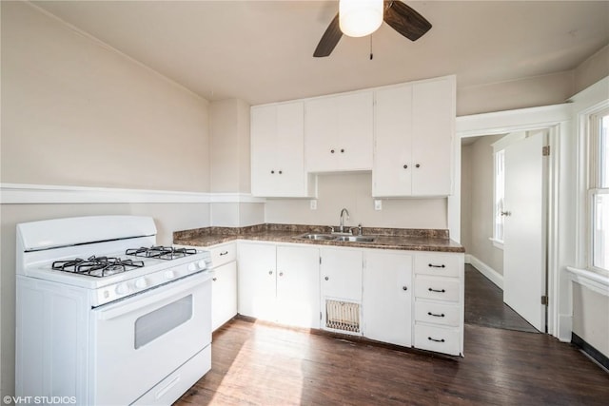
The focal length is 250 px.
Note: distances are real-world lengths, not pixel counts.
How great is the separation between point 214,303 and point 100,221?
117 cm

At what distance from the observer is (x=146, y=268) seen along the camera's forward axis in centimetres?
141

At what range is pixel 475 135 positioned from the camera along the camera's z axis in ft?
8.24

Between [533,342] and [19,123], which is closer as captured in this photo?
[19,123]

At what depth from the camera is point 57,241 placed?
1.49 metres

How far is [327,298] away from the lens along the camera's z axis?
7.86ft

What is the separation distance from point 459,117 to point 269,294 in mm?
2603

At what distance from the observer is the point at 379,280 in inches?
87.4

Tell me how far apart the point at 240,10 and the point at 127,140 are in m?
1.32

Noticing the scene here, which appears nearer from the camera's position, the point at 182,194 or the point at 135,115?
the point at 135,115

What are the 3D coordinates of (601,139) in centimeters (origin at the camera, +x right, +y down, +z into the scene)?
(235, -50, 201)

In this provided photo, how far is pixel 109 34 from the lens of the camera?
177 cm

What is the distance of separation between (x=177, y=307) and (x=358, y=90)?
2465 mm

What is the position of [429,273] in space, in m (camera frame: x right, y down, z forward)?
(1.03, 0.58, 2.08)

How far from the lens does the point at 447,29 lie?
5.62 ft

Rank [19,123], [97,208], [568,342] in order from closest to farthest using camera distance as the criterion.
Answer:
1. [19,123]
2. [97,208]
3. [568,342]

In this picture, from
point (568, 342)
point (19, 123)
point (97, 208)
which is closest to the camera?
point (19, 123)

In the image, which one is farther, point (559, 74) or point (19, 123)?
point (559, 74)

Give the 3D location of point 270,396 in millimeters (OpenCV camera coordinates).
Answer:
(-216, 1239, 1624)

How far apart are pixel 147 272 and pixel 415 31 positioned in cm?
200

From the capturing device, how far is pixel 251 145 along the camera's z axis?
10.0 feet

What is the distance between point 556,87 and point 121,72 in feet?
12.3

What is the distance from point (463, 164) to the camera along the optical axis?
4.78 m
